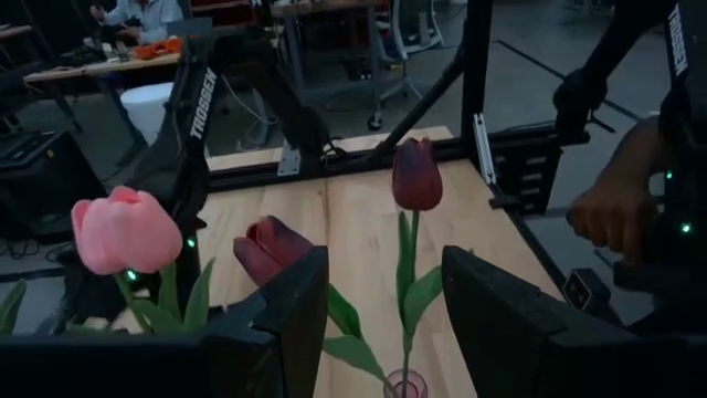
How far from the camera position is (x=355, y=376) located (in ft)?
1.466

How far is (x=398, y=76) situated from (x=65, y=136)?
2688mm

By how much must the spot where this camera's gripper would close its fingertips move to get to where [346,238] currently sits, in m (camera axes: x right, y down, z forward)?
(-0.027, 0.047, 0.550)

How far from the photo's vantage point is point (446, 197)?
0.723 m

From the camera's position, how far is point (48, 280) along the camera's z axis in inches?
74.77

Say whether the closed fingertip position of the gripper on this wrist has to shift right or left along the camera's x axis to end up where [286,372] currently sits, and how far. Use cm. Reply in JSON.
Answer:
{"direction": "left", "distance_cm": 2.2}

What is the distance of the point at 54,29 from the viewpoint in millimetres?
3705

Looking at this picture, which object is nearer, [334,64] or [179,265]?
[179,265]

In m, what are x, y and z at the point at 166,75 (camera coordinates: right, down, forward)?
(-1.454, -0.970, 2.722)

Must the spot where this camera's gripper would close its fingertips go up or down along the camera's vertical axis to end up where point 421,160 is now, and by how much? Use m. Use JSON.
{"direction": "up", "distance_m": 0.044}

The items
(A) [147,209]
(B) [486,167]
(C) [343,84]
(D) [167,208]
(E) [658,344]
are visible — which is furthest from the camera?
(C) [343,84]

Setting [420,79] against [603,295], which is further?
[420,79]

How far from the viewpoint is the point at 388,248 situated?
0.625 metres

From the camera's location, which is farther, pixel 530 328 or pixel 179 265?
pixel 179 265

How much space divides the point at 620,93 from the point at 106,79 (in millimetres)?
4235

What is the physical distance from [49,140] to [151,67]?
2.907ft

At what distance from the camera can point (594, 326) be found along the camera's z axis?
0.061m

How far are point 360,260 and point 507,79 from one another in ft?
11.707

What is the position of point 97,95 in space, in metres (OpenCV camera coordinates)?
(-3.238, -1.338, 4.441)

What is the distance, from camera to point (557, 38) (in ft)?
14.268

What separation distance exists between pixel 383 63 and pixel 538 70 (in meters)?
1.670

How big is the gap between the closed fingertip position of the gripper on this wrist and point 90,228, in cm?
20.3

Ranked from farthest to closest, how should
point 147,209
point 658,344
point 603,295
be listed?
1. point 603,295
2. point 147,209
3. point 658,344

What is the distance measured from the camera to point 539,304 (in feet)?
0.225

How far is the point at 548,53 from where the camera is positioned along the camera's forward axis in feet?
12.759

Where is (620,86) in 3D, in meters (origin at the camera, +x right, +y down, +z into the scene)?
(2.358, -1.028, 3.151)

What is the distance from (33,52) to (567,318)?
174.74 inches
